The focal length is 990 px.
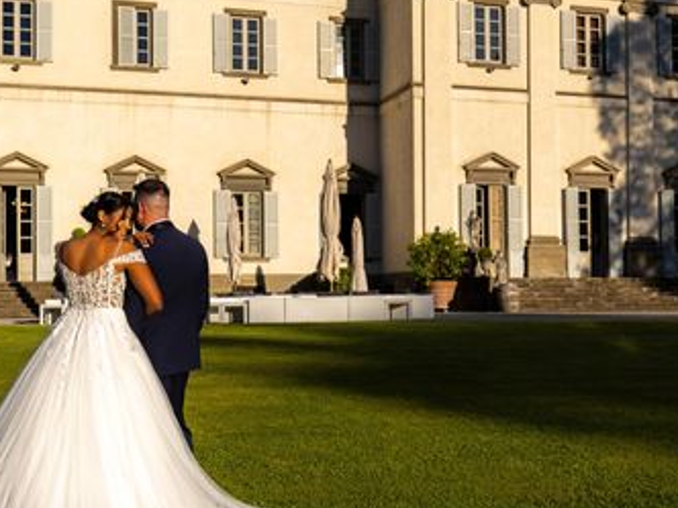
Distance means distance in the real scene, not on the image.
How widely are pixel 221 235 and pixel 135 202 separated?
2402cm

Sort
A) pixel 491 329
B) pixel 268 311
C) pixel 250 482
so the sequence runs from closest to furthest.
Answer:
pixel 250 482 → pixel 491 329 → pixel 268 311

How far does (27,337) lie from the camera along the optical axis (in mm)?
17443

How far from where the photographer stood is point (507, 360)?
13.2 m

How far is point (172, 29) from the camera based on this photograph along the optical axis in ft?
96.1

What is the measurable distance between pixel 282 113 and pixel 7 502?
2617 centimetres

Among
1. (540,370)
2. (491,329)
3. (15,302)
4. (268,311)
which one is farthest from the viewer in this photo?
(15,302)

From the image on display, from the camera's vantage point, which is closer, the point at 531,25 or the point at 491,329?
the point at 491,329

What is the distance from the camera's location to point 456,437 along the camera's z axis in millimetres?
7425

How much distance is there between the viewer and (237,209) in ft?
98.1

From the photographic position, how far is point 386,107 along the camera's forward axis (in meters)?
30.4

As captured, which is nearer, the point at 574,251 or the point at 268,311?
the point at 268,311

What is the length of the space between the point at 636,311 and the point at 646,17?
971 cm

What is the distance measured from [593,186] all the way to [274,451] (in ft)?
81.0

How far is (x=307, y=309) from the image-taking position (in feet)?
73.5

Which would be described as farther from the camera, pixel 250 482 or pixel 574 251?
pixel 574 251

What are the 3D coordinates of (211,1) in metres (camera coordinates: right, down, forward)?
(-3.77, -7.52, 29.57)

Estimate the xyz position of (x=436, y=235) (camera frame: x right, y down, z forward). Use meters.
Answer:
(2.62, -0.50, 26.58)

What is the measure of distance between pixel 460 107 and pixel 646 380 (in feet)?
61.7

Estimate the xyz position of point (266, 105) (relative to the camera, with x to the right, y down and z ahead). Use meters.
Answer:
(-2.17, -4.49, 29.95)

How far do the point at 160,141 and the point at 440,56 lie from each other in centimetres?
853

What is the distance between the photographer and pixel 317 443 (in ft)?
24.0

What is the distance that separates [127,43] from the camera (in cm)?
2898
